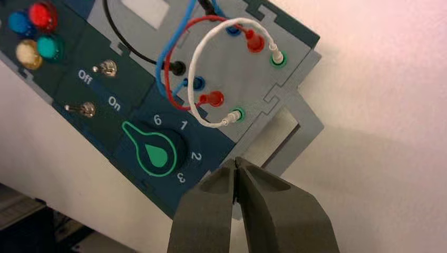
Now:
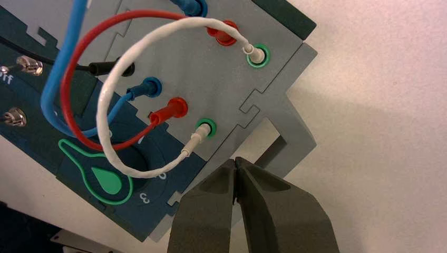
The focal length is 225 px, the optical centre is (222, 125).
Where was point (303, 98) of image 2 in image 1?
[315, 105]
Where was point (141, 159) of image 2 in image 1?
[182, 143]
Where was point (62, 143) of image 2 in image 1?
[125, 124]
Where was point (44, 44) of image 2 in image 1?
[121, 54]
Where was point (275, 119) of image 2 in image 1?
[291, 106]
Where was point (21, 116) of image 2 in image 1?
[92, 109]
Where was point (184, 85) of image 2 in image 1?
[222, 82]
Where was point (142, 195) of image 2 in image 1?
[179, 175]
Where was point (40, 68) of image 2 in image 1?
[114, 72]
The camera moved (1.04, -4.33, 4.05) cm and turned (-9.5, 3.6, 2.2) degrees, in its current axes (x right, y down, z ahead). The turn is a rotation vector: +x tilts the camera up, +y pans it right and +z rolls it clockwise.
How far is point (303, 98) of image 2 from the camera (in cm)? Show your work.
In image 1: (315, 105)
Lens distortion: small
Corrected for the turn = (315, 105) rotated by (9.5, -3.6, -2.2) degrees = (300, 64)
Shift in y = 64 - 98 = -34 px
Pixels from centre = 64 - 125 = -61 px
Depth = (focal length * move down - pixels from centre * move ahead) / shift = (225 * (-4.33) - (-61) * 4.05) / (-34) = (-974.25 - (-247.05)) / (-34) = -727.2 / (-34) = 21.4 cm
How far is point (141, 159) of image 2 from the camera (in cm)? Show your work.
In image 1: (182, 143)
Lens distortion: small
Corrected for the turn = (182, 143) rotated by (9.5, -3.6, -2.2) degrees = (167, 107)
Shift in y = 107 - 159 = -52 px
Pixels from centre = 107 - 125 = -18 px
Depth = (focal length * move down - pixels from centre * move ahead) / shift = (225 * (-4.33) - (-18) * 4.05) / (-52) = (-974.25 - (-72.9)) / (-52) = -901.35 / (-52) = 17.3 cm
